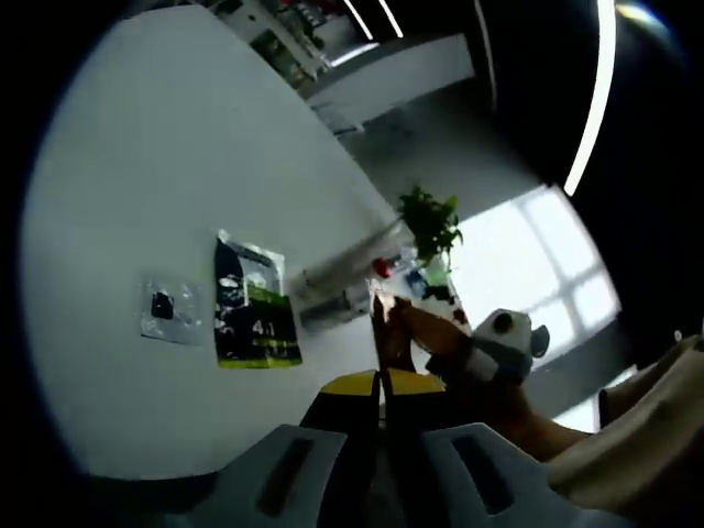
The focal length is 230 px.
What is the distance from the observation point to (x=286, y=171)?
461 mm

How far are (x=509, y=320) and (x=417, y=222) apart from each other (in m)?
0.811

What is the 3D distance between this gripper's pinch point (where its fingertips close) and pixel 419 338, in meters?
0.053

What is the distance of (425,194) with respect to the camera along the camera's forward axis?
1.043 m

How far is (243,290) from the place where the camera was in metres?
0.240

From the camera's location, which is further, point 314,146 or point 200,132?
point 314,146

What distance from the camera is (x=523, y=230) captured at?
216.1cm

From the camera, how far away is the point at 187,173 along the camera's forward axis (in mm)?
205

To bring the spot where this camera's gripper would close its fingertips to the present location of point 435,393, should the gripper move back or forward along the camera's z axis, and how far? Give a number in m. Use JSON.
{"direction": "back", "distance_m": 0.046}

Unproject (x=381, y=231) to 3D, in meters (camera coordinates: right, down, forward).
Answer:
(0.007, -0.047, 0.279)

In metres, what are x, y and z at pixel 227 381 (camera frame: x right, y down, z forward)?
(-0.142, 0.105, 0.172)

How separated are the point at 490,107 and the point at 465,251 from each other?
7.757ft

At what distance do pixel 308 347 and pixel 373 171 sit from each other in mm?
2981

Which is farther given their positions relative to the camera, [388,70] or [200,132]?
[388,70]

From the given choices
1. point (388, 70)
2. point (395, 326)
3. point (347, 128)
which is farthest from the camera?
point (388, 70)

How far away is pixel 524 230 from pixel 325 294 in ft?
8.307

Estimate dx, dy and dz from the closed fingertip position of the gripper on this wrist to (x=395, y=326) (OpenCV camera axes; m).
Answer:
(0.016, -0.013, 0.032)

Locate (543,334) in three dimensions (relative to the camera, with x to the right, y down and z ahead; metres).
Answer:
(0.190, 0.072, 0.206)

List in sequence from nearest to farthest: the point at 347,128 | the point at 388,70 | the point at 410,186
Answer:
the point at 347,128 < the point at 388,70 < the point at 410,186

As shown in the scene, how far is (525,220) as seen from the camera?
7.115 feet

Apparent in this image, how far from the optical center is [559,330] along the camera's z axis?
5.811ft

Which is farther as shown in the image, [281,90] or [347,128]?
[347,128]

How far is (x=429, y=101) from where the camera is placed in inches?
110.79

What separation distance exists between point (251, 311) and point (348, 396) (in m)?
0.202

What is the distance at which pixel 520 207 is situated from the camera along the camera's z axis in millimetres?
2210

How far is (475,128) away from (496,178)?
87.9 cm

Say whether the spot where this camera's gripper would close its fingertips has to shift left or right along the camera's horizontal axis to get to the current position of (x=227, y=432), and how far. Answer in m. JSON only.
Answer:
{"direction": "left", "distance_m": 0.131}
